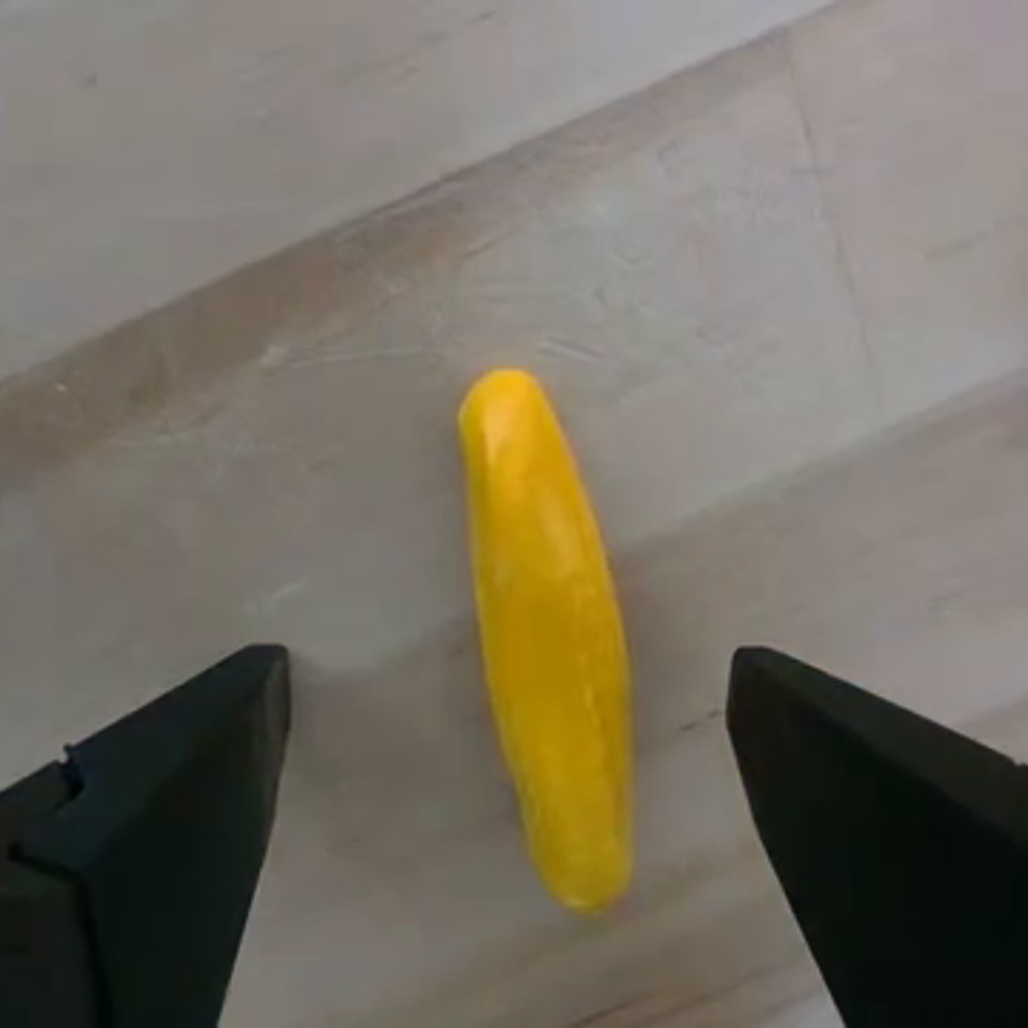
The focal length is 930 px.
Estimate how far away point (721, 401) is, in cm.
11.1
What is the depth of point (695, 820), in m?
0.128
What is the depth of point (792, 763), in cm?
9.0
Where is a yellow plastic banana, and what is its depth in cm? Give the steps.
Position in the image: (552, 641)
Endpoints: (485, 650), (620, 631)
Span in the image = sqrt((620 - 485)**2 + (650 - 631)**2) = 136 px
Physical span ~ 1.6 cm
Depth = focal length * physical span / span in the image = 930 * 1.6 / 136 = 10.9 cm
